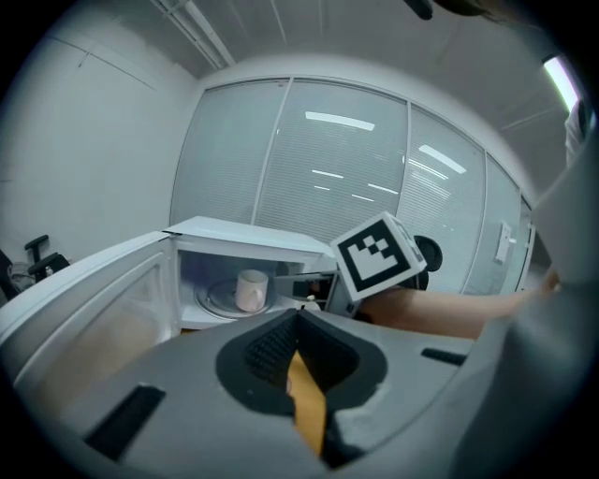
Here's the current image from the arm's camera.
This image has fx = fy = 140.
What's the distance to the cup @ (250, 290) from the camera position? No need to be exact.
Estimated at 13 inches.
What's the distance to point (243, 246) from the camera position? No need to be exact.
Estimated at 11 inches.
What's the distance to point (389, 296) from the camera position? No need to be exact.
Estimated at 5 inches.
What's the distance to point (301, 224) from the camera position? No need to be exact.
Estimated at 43 inches.
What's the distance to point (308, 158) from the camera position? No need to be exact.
Estimated at 40 inches.
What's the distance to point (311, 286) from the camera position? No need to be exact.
Estimated at 7 inches.
